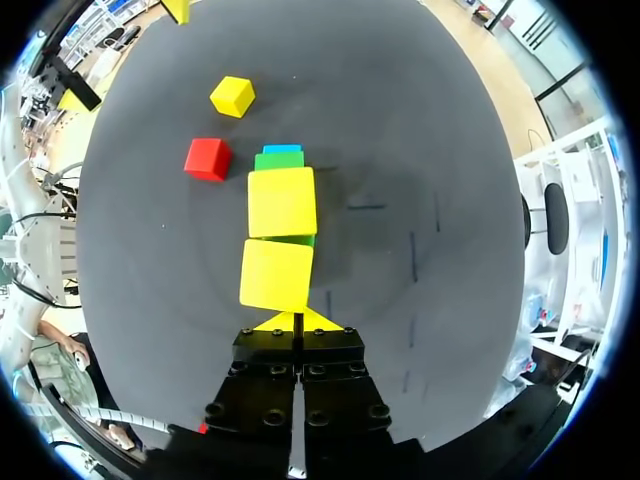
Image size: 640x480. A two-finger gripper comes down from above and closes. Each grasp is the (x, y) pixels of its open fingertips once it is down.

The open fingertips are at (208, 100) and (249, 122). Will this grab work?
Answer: Yes

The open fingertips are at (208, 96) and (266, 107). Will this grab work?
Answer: Yes

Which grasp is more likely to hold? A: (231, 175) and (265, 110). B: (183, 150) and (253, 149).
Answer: B

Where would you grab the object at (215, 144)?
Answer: [[180, 193], [246, 132]]

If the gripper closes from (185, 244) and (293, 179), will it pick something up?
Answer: No

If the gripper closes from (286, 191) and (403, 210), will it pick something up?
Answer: No

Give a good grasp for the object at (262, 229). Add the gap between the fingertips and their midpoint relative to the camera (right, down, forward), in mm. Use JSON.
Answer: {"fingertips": [[241, 234], [333, 242]], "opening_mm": 53, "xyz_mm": [-12, 3, 119]}

